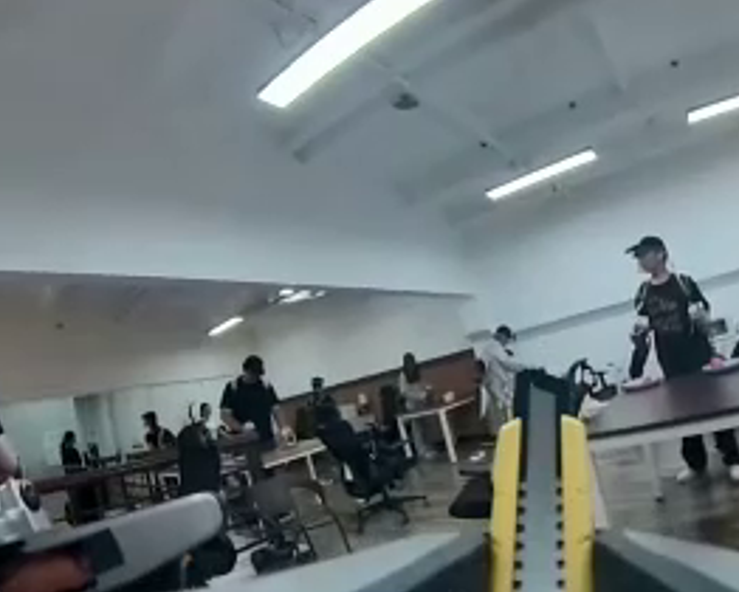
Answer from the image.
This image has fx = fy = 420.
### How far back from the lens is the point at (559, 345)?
Around 504 centimetres.

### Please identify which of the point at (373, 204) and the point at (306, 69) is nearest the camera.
The point at (306, 69).

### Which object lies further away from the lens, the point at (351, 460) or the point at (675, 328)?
The point at (351, 460).

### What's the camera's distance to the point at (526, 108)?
Around 382 centimetres.

